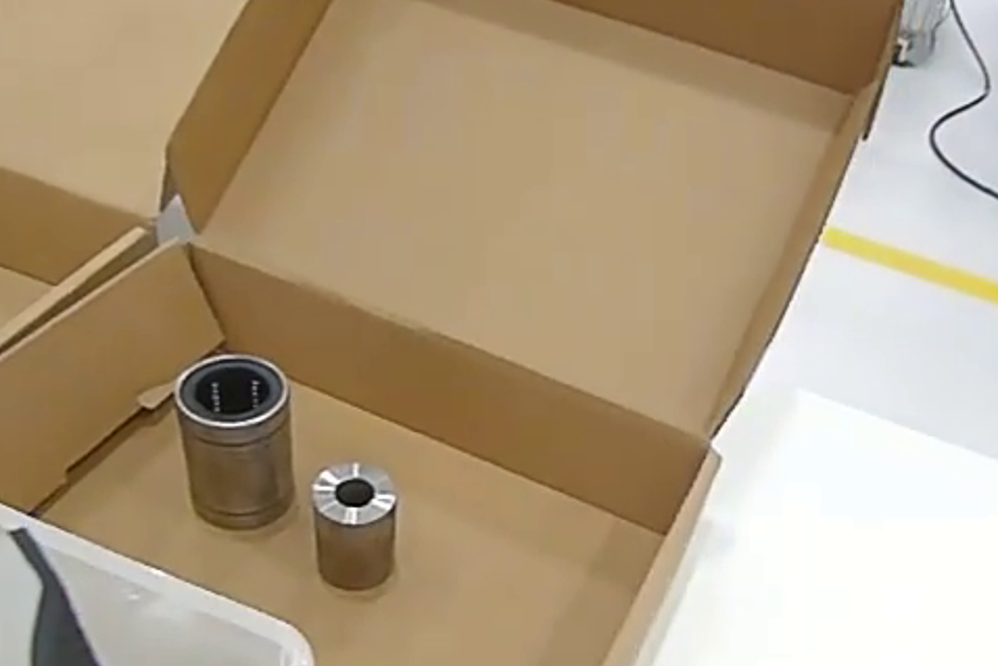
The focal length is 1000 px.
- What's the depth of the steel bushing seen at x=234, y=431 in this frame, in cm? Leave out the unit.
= 44.4
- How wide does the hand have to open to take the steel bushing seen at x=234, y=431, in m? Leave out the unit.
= 0.047
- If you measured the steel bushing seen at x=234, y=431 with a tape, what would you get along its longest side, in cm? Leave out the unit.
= 8.4
